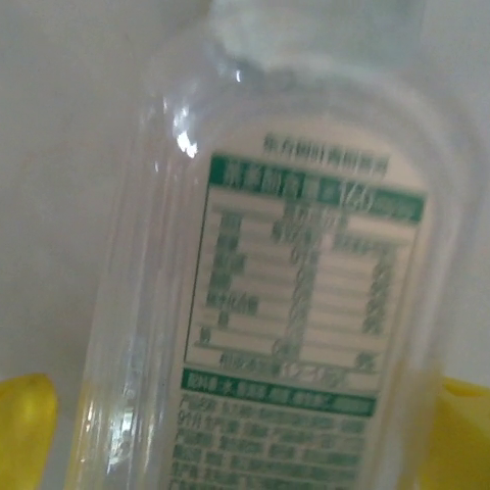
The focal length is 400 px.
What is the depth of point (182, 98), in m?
0.105
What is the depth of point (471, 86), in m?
0.111
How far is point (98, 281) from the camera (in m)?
0.111
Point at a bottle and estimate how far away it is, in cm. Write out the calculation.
Pixel: (343, 106)
Edges: (113, 220), (452, 283)
Apparent size = √((452 − 113)² + (283 − 220)²) = 345 px
Real size ≈ 9.8 cm
Depth = focal length × real size ÷ apparent size = 400 × 9.8 ÷ 345 = 11.4 cm
